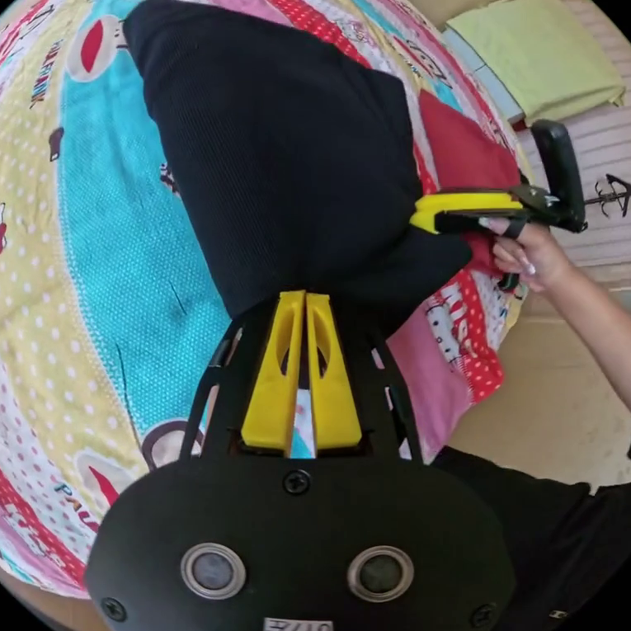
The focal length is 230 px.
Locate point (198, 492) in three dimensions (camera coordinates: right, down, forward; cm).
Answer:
(-2.8, 4.4, 4.3)

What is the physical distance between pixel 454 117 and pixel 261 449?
48.8cm

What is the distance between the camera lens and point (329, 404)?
2.88 inches

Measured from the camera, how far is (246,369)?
0.268 feet

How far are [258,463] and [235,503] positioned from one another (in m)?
0.012

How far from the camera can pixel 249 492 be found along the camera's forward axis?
45mm

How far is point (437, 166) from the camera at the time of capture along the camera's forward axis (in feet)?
0.845

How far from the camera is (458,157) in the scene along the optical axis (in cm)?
26.2

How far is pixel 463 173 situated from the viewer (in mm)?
264

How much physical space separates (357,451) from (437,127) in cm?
41.5

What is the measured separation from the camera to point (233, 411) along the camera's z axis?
68mm

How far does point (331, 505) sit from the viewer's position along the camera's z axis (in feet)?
0.145

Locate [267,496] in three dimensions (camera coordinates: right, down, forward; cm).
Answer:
(-1.1, 4.3, 4.5)

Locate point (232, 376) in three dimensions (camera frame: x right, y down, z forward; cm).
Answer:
(-3.0, 2.2, 7.8)

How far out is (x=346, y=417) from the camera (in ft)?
0.230

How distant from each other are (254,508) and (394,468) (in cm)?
3.6
